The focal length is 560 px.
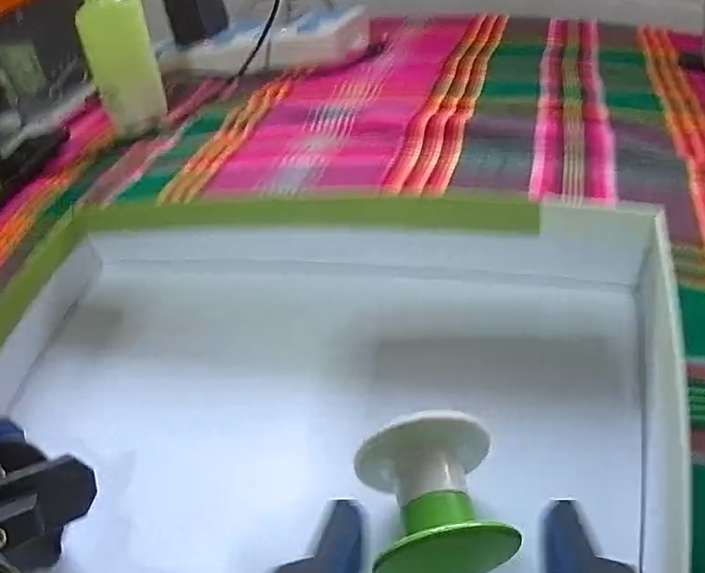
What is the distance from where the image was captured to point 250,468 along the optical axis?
6.25 inches

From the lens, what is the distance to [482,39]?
408 mm

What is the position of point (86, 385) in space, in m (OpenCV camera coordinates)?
(-0.106, 0.034, 0.202)

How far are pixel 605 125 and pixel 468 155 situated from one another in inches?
3.26

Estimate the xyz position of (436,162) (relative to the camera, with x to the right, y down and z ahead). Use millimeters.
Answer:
(39, -61, 266)

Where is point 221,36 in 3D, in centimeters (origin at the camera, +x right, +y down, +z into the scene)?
(-12.4, -22.8, 46.5)

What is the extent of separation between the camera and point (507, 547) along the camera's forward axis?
0.105 metres

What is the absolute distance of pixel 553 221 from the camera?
16.7cm

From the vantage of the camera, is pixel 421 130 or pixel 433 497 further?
pixel 421 130

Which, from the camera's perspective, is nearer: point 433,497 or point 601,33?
point 433,497

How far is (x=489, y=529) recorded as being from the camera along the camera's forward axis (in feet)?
0.329

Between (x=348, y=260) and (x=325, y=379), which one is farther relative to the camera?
(x=348, y=260)

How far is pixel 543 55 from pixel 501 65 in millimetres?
38

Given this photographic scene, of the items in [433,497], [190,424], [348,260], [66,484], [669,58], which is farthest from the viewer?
[669,58]

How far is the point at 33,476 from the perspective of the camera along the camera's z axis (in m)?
0.127

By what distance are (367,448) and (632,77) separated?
1.064 ft

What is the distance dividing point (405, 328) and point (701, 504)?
108 millimetres

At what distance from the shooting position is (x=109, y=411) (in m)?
0.189

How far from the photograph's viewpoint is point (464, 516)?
105 millimetres

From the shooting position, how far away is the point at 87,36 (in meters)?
0.347

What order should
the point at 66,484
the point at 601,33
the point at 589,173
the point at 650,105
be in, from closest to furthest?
the point at 66,484
the point at 589,173
the point at 650,105
the point at 601,33

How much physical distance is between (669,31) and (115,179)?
1.480 feet

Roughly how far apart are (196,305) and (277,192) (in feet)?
0.261
